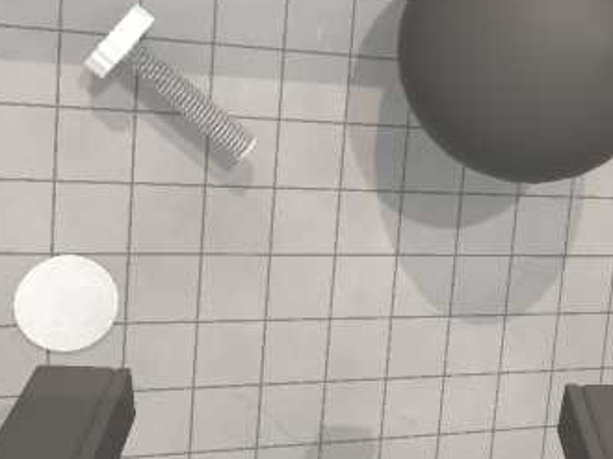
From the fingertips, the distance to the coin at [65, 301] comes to 10.2 centimetres.
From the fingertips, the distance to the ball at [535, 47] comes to 8.1 centimetres.
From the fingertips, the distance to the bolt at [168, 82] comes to 9.5 centimetres.
